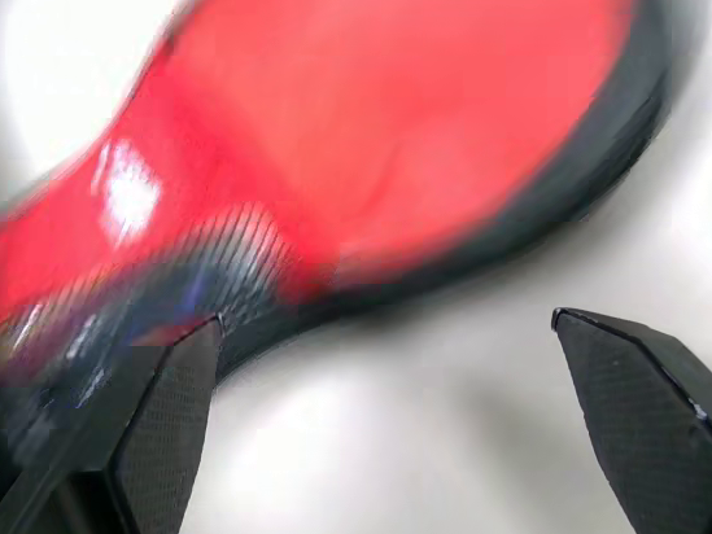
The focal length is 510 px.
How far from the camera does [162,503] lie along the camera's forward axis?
0.071 m

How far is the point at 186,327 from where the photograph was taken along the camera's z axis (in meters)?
0.093

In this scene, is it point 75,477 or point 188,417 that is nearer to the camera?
point 75,477

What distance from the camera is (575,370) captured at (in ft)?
0.337

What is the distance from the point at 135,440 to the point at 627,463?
0.075 m

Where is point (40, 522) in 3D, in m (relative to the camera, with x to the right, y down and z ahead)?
(-0.034, 0.027, 0.052)

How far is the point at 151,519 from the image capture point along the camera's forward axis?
6.6 cm

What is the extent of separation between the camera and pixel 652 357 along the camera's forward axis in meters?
0.078

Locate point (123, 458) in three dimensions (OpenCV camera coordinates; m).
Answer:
(-0.028, 0.023, 0.060)

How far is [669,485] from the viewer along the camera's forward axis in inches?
2.84

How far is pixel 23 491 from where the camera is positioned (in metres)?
0.055

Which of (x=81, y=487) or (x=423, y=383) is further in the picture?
(x=423, y=383)

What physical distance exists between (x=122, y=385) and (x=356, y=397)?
0.307 ft

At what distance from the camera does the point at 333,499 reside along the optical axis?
14.8cm

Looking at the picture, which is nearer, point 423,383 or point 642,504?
point 642,504

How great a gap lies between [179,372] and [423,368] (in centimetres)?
8.7

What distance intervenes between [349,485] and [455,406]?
0.129 ft
